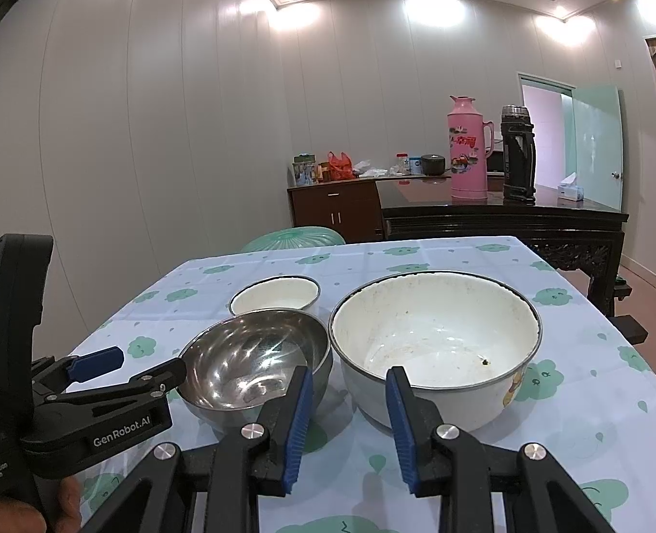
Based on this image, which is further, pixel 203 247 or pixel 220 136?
pixel 220 136

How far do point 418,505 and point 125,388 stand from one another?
0.181 metres

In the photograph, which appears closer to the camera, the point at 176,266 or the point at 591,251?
the point at 591,251

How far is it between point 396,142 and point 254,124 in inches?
57.14

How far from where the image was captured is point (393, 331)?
29.0 cm

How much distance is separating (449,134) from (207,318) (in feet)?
2.994

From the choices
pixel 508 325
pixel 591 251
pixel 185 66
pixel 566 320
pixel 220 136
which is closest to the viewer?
pixel 508 325

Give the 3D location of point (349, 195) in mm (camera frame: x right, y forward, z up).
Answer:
(189, 2644, 647)

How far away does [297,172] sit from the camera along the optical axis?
272.4 centimetres

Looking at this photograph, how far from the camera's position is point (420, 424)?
77mm

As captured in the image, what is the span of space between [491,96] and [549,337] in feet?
10.440

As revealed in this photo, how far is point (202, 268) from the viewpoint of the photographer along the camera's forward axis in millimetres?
622

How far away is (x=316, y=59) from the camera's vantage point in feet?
8.131

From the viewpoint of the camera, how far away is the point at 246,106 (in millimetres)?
1751

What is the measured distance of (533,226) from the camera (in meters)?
0.756

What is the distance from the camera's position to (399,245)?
57.7 cm

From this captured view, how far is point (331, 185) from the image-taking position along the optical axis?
2638 mm

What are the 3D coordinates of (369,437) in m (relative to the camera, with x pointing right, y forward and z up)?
(0.029, 0.185, -0.121)

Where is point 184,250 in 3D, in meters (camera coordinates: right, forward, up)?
(-0.592, 1.129, 0.079)

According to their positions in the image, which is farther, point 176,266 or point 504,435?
point 176,266

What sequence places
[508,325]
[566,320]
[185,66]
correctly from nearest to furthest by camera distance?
[508,325], [566,320], [185,66]

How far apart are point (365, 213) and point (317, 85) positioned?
4.674 ft

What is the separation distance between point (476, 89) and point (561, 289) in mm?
3026
